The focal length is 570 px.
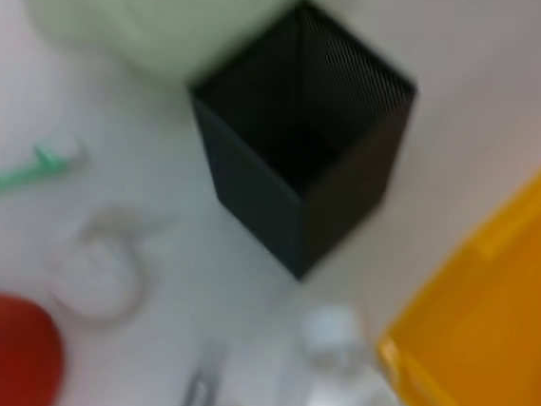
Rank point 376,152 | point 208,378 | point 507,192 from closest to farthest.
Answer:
1. point 376,152
2. point 208,378
3. point 507,192

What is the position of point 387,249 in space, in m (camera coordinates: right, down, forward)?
(0.067, 0.027, 0.332)

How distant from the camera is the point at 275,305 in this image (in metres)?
0.32

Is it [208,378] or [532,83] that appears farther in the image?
[532,83]

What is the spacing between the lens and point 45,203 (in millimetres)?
347

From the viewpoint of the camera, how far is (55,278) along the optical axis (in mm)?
328

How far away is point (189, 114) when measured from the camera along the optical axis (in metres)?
0.37

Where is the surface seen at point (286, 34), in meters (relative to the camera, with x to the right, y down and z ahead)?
(0.008, -0.080, 0.275)

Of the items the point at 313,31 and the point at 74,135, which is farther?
the point at 74,135

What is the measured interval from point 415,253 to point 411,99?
11.6cm

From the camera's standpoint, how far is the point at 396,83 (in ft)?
0.81

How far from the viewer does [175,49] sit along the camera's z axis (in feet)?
1.24

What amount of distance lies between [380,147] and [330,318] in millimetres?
85

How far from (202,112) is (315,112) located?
3.76 inches

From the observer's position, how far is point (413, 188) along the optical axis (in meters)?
0.35

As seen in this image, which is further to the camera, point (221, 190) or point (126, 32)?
point (126, 32)

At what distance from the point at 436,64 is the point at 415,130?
0.173 feet

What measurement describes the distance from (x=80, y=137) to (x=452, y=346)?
9.93 inches

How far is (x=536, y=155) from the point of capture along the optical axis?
35.5cm

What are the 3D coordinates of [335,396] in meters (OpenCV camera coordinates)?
(0.032, 0.095, 0.283)

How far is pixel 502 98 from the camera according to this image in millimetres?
372

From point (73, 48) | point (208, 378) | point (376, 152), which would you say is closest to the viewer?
point (376, 152)

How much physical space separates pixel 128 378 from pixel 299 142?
168mm
